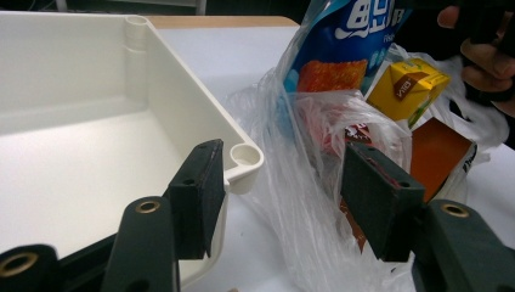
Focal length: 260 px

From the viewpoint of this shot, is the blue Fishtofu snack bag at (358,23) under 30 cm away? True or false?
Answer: true
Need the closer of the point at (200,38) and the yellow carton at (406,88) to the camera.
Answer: the yellow carton at (406,88)
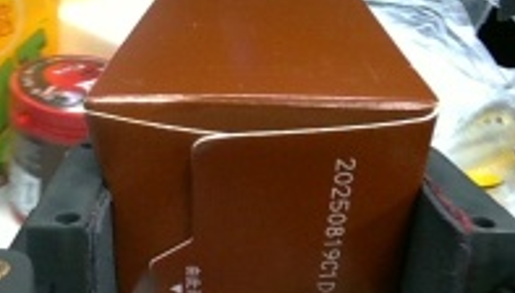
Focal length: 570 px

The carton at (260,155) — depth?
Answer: 7.7 cm
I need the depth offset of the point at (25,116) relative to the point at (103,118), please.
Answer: 16.6 cm
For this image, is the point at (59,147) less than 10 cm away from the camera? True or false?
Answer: false
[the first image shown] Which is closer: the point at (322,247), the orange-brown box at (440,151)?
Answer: the point at (322,247)
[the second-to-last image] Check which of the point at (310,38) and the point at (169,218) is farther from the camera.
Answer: the point at (310,38)
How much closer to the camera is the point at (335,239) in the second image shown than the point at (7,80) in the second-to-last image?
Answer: 11.8 cm
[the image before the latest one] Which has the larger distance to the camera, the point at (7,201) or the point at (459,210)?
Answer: the point at (7,201)
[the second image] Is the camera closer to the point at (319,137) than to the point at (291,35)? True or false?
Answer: true
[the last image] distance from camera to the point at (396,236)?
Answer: 8.6 cm
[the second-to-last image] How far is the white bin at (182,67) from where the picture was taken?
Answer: 19.1 cm
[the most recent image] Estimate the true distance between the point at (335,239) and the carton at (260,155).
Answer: 1.8 cm
